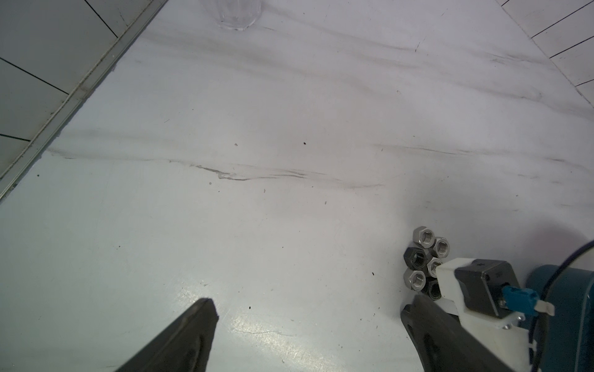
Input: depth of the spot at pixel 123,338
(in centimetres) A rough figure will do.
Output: Approximately 19 cm.
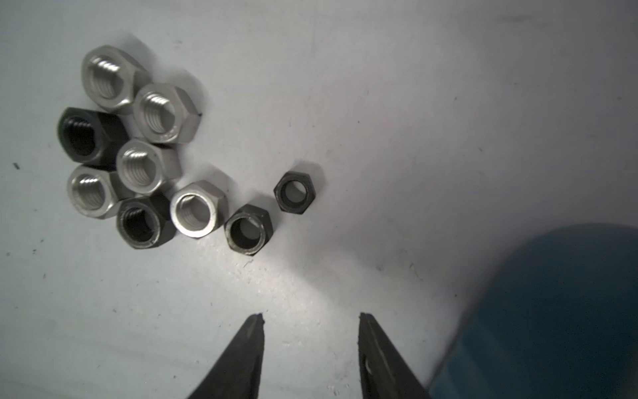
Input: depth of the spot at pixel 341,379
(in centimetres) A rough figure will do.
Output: Approximately 13 cm.
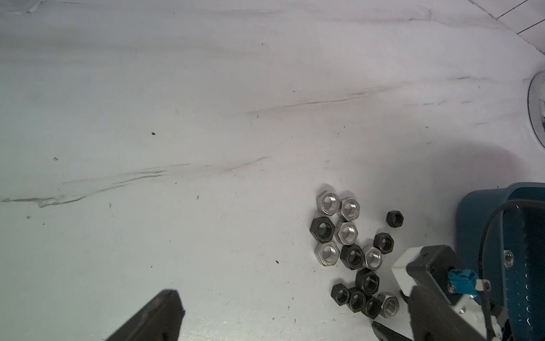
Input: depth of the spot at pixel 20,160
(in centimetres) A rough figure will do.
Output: Approximately 21 cm.
